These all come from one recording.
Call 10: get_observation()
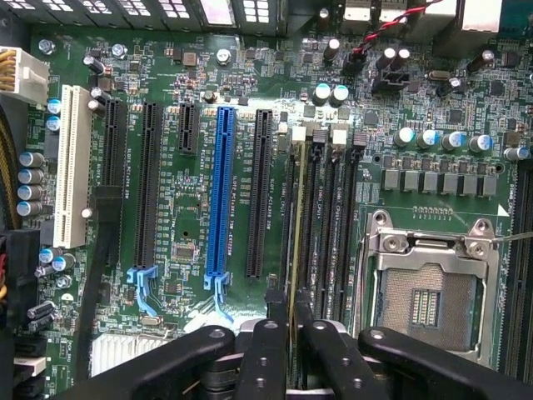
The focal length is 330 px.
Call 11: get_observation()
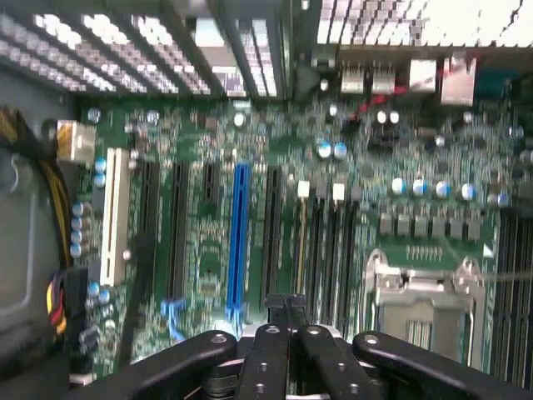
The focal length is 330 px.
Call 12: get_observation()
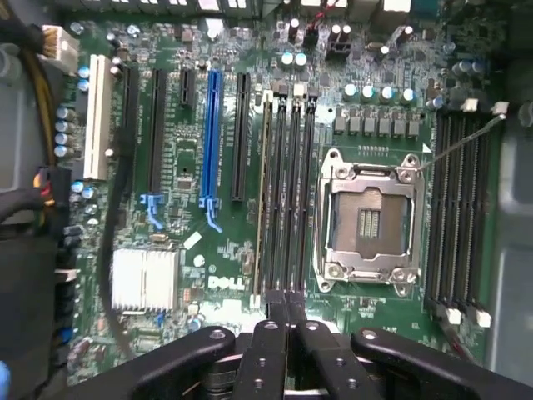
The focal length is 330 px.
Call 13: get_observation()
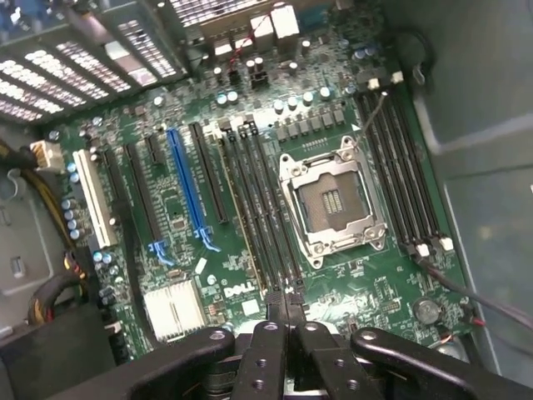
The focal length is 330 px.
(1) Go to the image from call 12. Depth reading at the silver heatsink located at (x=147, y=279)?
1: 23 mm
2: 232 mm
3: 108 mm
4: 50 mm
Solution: 2: 232 mm
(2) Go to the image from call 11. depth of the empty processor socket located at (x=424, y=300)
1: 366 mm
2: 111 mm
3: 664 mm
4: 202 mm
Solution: 4: 202 mm
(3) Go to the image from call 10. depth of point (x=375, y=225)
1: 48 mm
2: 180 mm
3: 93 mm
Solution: 2: 180 mm
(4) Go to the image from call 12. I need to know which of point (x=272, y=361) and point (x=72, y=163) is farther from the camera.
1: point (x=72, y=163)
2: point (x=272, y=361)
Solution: 1: point (x=72, y=163)
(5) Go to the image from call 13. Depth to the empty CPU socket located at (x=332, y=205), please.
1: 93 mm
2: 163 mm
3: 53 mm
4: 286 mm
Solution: 4: 286 mm
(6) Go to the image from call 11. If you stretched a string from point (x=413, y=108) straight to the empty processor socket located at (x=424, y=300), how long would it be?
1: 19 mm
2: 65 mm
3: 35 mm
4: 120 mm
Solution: 4: 120 mm
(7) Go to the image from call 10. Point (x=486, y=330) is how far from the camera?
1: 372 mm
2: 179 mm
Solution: 2: 179 mm
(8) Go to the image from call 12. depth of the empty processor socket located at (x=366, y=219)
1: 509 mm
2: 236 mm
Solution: 2: 236 mm
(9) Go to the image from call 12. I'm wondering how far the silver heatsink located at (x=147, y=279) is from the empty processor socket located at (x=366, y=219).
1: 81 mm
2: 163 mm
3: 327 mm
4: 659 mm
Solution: 2: 163 mm
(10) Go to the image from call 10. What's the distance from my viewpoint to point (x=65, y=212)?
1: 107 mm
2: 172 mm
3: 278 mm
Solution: 2: 172 mm
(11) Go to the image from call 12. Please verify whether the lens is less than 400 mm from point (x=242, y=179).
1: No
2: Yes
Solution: 2: Yes
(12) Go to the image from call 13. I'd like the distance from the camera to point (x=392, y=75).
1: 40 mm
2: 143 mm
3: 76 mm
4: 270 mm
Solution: 4: 270 mm
